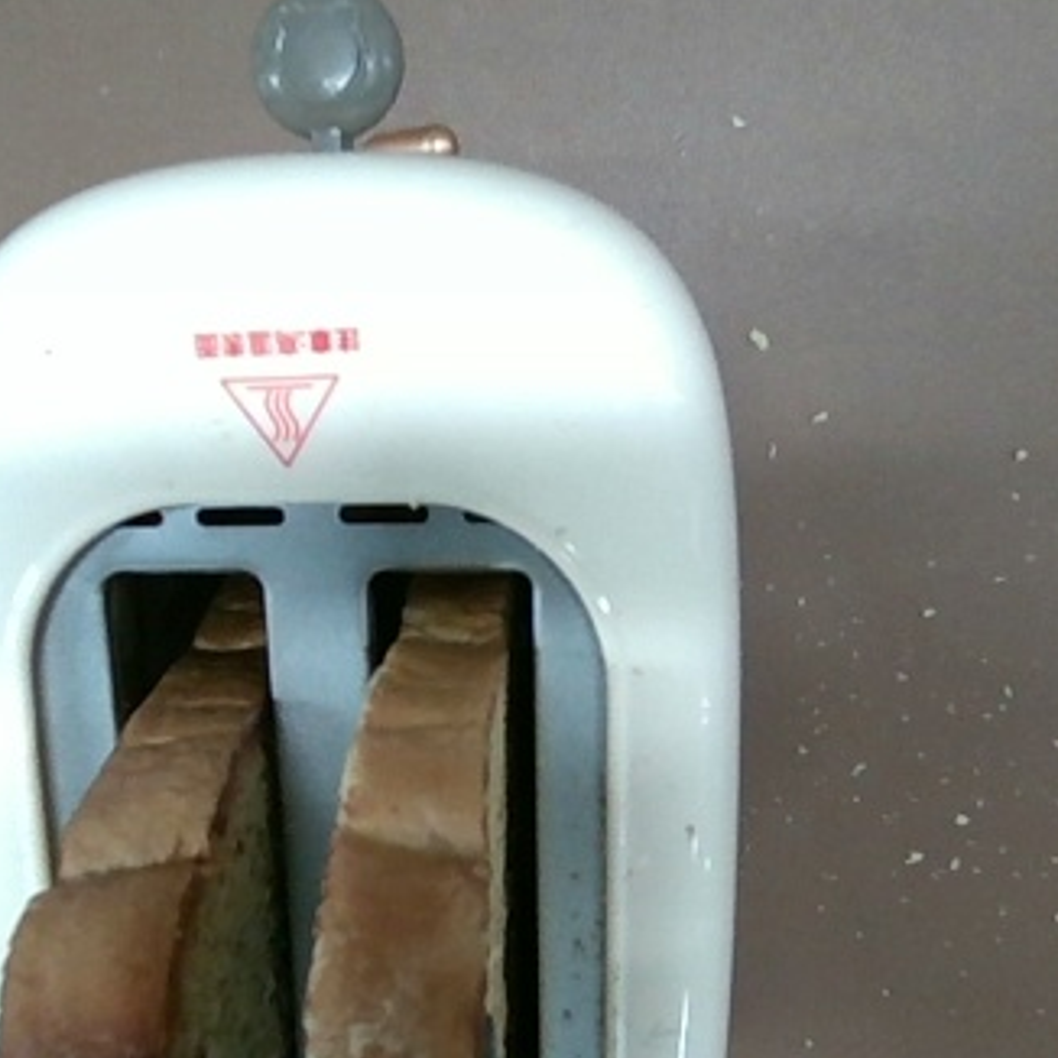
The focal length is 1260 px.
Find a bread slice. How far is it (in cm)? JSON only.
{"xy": [413, 851], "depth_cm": 15.1}
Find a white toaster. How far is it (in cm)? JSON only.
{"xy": [345, 433], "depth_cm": 18.1}
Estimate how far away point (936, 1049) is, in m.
0.374
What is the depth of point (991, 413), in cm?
33.1
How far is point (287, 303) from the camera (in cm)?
17.7
